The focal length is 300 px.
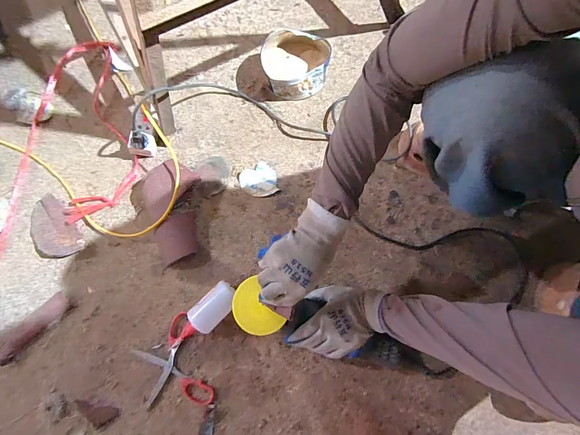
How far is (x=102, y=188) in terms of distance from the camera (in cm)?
64.9

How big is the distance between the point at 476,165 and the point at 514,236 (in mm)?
396

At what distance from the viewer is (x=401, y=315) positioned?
1.390 ft

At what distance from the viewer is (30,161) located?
0.68 meters

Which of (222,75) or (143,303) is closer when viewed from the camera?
(143,303)

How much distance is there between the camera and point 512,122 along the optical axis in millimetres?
251

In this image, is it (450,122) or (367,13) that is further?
(367,13)

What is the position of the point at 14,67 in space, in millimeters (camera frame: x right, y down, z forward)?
(-689, -375, 752)

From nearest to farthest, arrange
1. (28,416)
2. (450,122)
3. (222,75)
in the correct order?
(450,122)
(28,416)
(222,75)

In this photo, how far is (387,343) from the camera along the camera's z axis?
0.49 m

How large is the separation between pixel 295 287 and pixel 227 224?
287 millimetres

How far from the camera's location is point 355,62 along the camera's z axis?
0.71 metres

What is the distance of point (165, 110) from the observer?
0.63 m

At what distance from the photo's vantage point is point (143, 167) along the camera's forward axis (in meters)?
0.66

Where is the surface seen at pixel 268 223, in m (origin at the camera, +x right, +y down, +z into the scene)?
(-0.044, 0.012, 0.617)

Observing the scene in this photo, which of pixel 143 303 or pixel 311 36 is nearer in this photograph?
pixel 143 303

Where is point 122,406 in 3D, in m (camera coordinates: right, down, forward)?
(-0.300, 0.339, 0.538)

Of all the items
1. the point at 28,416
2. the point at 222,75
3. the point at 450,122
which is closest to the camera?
the point at 450,122

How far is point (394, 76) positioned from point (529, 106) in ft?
0.39

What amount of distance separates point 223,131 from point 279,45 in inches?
9.84

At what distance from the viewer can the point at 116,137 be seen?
26.91 inches

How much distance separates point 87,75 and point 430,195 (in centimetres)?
84.9

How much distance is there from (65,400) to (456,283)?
2.455 ft
